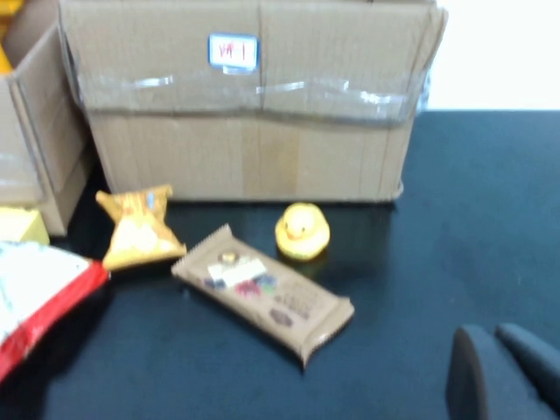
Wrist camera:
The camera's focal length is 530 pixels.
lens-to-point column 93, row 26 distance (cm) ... 39.4
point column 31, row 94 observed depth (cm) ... 39.8
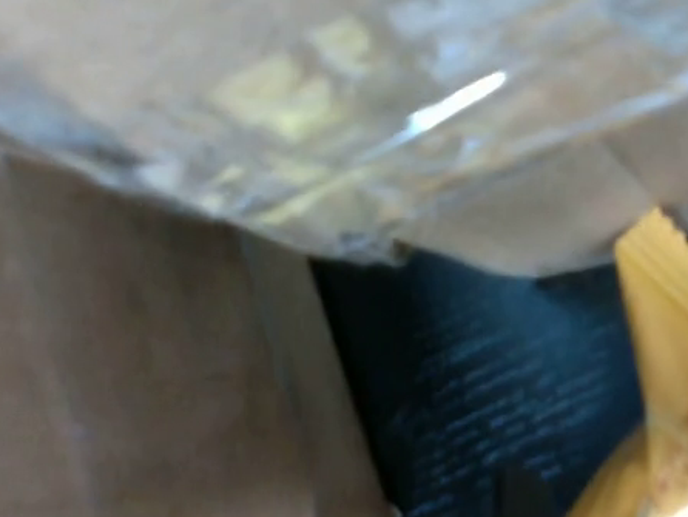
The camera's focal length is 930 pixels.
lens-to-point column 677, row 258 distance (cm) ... 15.7
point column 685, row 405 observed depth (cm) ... 15.1
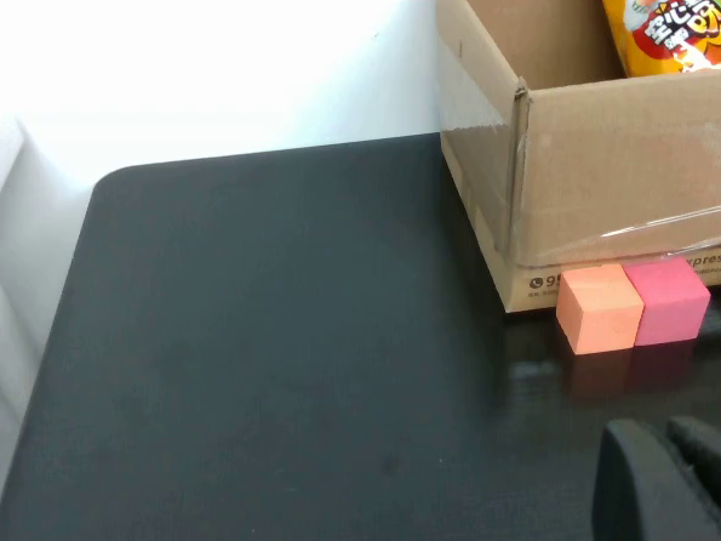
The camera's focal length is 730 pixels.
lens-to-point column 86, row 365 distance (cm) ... 45.3
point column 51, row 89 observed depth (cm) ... 59.9
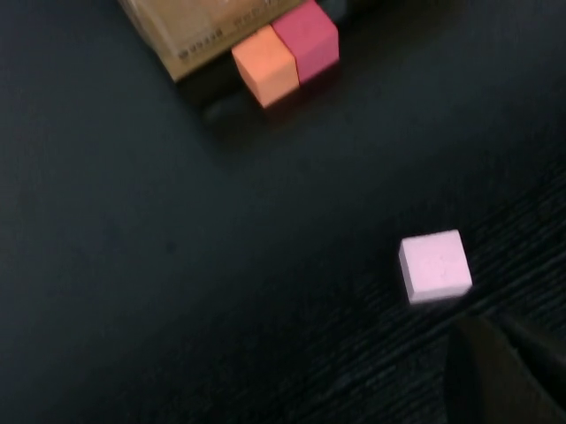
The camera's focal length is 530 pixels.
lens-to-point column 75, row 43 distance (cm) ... 48.1
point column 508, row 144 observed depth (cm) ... 39.3
